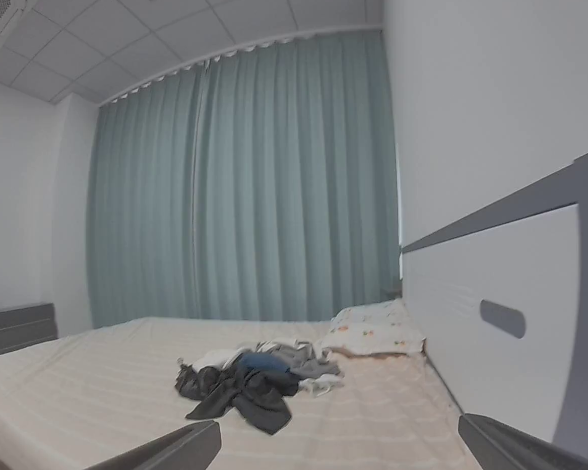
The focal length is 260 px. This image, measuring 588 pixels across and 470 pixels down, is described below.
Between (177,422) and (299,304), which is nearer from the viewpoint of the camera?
(177,422)

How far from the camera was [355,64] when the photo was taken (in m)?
2.10

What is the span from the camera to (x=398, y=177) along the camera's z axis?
1903 mm

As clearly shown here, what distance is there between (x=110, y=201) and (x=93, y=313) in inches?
50.89

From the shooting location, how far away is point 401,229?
5.852 ft

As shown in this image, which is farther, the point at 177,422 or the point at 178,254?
the point at 178,254

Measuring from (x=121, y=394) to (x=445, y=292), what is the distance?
1.01 meters

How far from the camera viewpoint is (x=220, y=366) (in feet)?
2.36

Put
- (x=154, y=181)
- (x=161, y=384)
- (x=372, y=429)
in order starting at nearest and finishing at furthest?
1. (x=372, y=429)
2. (x=161, y=384)
3. (x=154, y=181)

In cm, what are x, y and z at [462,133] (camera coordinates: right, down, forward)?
(36.4, -24.4, 50.8)

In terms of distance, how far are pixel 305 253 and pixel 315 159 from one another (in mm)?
743

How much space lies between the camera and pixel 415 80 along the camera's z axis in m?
0.98

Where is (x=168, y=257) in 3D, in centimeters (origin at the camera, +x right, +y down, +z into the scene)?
(-117.7, 17.6, 236.7)

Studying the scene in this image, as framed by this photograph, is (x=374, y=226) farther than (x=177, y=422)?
Yes

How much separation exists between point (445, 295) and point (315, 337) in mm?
741

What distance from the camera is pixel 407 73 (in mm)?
1155

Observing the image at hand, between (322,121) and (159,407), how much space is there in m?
2.14

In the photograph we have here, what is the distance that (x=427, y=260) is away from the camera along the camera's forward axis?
860mm

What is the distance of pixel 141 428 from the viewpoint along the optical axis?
471 millimetres

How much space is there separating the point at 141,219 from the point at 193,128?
100.8cm

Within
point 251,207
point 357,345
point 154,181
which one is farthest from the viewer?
point 154,181

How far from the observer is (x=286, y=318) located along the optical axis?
199.8cm

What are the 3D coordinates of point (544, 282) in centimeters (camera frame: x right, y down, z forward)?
(29.3, 4.0, 21.9)
